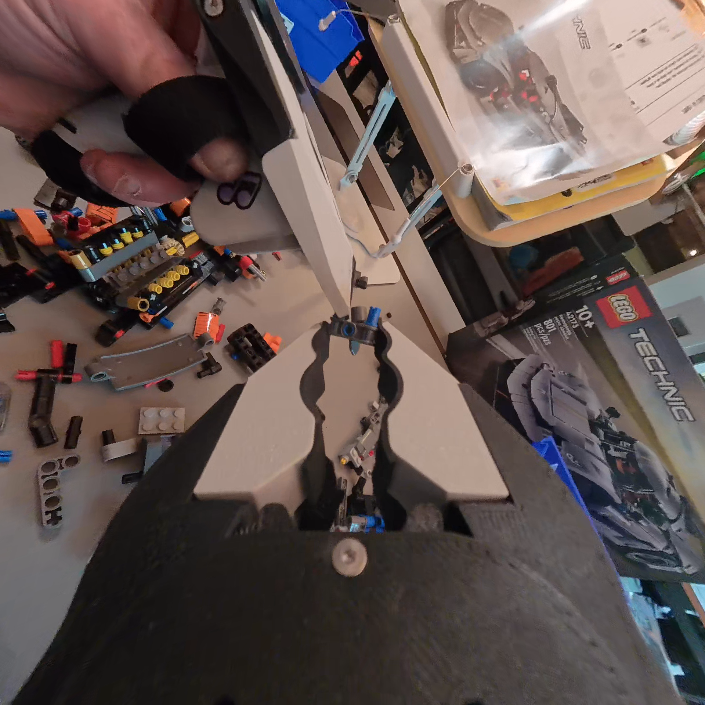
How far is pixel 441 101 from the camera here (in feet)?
0.967

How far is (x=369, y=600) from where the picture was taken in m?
0.045

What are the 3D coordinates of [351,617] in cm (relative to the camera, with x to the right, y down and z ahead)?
(0.0, 3.8, 4.3)

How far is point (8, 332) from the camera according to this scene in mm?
153

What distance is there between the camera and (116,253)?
0.175 meters

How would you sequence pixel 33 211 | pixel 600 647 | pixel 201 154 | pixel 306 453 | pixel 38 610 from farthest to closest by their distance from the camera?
pixel 33 211
pixel 38 610
pixel 201 154
pixel 306 453
pixel 600 647

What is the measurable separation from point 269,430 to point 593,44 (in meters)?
0.494

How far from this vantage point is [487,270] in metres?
1.251

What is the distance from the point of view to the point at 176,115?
0.096 m

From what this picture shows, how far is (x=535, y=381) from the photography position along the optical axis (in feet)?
1.413

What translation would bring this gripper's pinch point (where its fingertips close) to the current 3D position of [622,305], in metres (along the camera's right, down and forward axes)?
(0.325, -0.042, 0.205)

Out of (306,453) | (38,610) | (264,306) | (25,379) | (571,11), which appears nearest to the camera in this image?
(306,453)

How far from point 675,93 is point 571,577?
54.0cm

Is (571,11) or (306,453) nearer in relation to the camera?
(306,453)

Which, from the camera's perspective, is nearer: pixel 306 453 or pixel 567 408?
pixel 306 453

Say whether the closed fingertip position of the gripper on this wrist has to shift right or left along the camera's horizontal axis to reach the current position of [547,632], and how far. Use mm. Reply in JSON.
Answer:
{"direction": "right", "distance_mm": 27}

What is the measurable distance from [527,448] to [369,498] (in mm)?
213

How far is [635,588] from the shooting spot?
2.160 feet

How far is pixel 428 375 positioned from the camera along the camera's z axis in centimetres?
9.7

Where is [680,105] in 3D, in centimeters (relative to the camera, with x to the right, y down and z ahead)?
(36.3, -27.3, 32.8)

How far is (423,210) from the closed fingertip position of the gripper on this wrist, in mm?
277

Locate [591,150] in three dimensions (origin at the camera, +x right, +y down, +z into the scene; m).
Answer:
(0.236, -0.200, 0.292)

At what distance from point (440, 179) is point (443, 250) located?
1.125 meters

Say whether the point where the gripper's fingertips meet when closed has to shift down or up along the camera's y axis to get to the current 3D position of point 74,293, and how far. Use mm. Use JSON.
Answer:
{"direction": "up", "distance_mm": 21}

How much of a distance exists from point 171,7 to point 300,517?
0.271m

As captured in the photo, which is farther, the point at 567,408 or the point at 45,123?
the point at 567,408

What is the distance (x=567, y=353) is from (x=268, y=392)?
0.444 m
